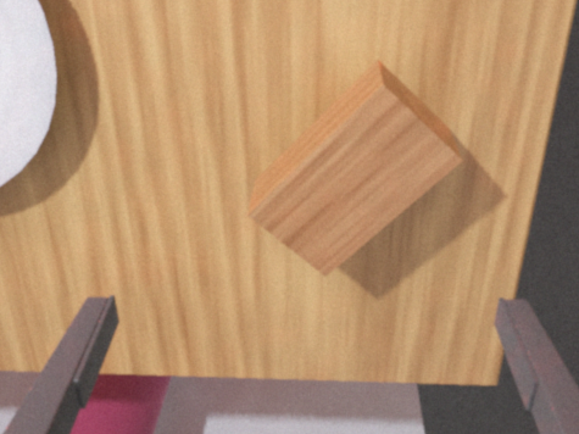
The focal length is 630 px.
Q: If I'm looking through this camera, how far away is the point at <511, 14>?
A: Depth: 280 mm.
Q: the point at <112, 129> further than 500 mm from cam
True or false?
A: false
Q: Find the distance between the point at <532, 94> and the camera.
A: I'd estimate 298 mm.
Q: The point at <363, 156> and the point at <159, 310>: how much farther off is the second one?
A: The gap is 99 mm.
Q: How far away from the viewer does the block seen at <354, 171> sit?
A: The depth is 284 mm.
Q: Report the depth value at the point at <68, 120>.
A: The camera is 321 mm from the point at <68, 120>.
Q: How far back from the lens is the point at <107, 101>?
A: I'd estimate 314 mm.
